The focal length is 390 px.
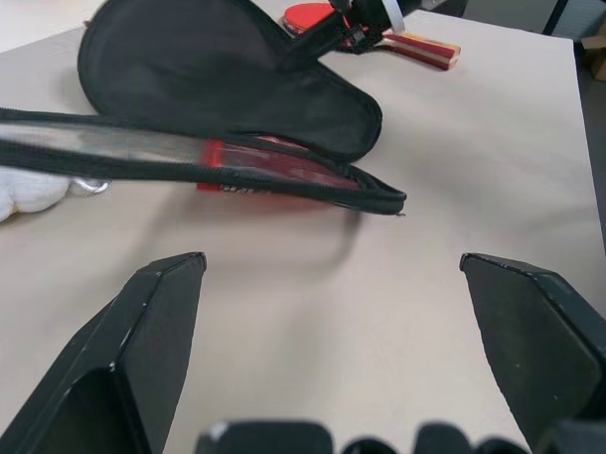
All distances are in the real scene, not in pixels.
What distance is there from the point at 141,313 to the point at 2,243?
0.657 feet

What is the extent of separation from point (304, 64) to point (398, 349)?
0.272 meters

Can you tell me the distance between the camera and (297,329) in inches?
7.75

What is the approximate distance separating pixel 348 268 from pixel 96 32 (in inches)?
11.00

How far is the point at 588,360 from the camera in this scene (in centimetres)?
6.0

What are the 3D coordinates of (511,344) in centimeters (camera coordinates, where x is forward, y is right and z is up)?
(7.9, 4.3, -2.4)

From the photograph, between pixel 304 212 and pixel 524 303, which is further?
pixel 304 212

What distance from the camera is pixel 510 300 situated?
8.1cm

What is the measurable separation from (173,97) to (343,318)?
0.772ft

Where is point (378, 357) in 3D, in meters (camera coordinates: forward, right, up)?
(0.191, 0.037, -0.064)

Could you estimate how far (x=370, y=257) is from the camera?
241mm

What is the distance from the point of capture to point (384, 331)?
0.202m

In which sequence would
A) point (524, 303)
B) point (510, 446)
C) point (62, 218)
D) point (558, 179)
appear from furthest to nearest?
point (558, 179) > point (62, 218) > point (524, 303) > point (510, 446)

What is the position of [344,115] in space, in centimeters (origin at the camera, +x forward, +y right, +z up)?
(35.2, 3.7, 10.0)

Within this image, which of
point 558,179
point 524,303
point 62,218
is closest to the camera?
point 524,303

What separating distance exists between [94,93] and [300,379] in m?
0.271

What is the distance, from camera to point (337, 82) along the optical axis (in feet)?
1.249

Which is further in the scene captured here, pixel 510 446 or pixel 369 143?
pixel 369 143

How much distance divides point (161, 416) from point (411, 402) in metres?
0.137

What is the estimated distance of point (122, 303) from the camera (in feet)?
0.223

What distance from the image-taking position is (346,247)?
24.4 cm

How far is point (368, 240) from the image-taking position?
0.251m

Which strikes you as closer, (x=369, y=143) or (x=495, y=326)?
(x=495, y=326)
